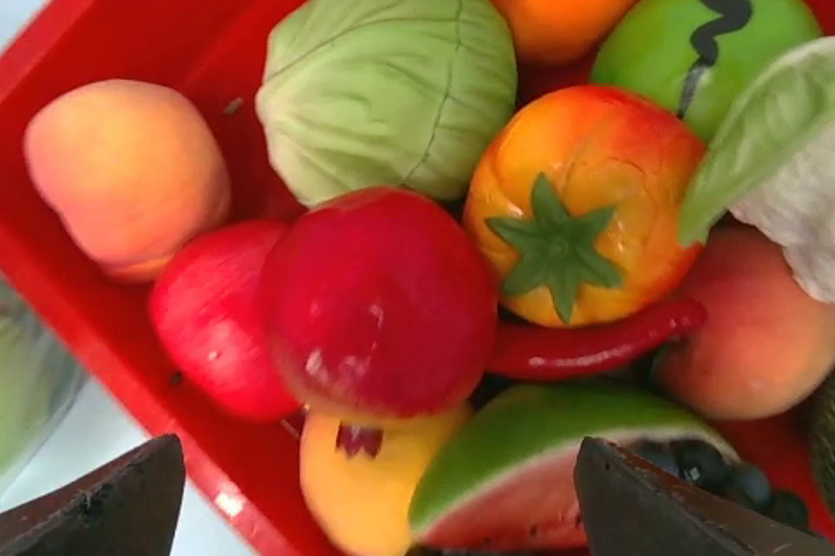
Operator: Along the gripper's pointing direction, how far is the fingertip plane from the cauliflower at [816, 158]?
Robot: Still 6.8 centimeters.
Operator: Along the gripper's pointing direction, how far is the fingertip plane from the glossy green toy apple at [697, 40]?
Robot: Still 14.1 centimeters.
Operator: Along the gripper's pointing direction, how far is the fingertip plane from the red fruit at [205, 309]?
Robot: Still 9.1 centimeters.
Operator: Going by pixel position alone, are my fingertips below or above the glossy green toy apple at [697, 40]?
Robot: In the photo, the fingertips are below the glossy green toy apple at [697, 40].
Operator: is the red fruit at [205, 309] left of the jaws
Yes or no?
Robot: yes
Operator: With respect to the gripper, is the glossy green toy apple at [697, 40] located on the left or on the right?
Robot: I'd say right.
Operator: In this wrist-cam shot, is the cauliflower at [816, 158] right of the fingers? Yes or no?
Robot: yes
